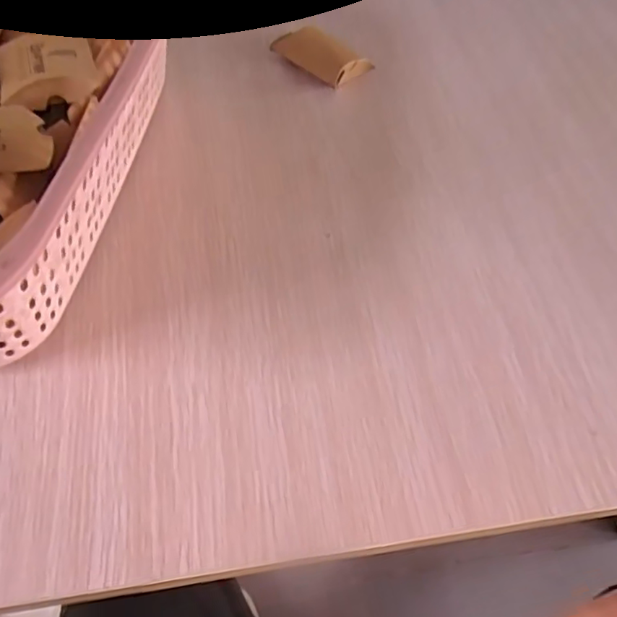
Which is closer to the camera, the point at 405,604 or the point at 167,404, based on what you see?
the point at 167,404

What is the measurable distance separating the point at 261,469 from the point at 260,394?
43 mm

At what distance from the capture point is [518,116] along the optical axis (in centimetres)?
46.5

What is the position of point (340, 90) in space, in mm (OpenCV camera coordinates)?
(27, -182, 462)

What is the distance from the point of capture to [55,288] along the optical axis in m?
0.299

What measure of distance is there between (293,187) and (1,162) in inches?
7.45

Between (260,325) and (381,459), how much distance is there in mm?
107

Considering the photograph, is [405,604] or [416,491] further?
[405,604]

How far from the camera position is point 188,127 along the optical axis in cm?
43.1

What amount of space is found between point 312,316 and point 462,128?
0.223 metres

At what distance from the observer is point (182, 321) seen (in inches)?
13.25

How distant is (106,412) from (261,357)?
0.092 m

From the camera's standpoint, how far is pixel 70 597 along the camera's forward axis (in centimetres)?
25.7

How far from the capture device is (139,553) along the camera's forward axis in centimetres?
26.7

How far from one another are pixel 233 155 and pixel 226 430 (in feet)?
0.704

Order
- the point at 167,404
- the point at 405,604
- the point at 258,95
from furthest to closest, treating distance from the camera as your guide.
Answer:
the point at 405,604
the point at 258,95
the point at 167,404

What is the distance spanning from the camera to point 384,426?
31.1 centimetres

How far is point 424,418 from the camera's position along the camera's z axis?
31.5cm

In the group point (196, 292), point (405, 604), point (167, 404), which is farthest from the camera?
point (405, 604)

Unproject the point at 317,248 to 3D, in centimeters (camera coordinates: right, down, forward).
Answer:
(0.6, -4.0, 37.5)

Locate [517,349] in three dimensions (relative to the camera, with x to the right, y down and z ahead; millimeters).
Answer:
(130, 25, 343)

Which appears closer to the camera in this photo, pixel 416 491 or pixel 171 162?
pixel 416 491

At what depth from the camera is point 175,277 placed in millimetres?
353
